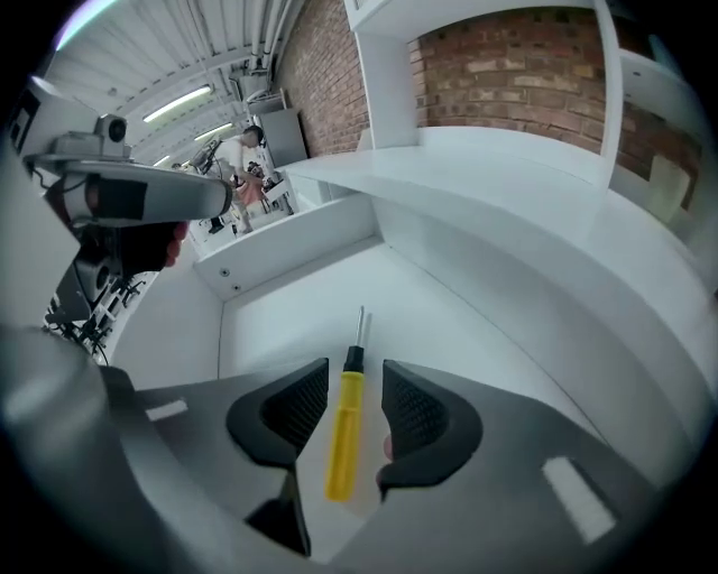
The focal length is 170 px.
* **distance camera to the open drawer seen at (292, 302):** 21.6 centimeters
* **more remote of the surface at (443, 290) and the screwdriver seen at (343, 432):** The surface at (443, 290)
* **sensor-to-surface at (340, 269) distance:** 24.9 centimeters
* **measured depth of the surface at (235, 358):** 16.4 centimeters
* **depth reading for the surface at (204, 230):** 302.1 centimeters
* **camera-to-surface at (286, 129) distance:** 179.6 centimeters
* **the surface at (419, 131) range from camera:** 58.7 centimeters
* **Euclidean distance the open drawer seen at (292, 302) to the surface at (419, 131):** 86.5 centimeters
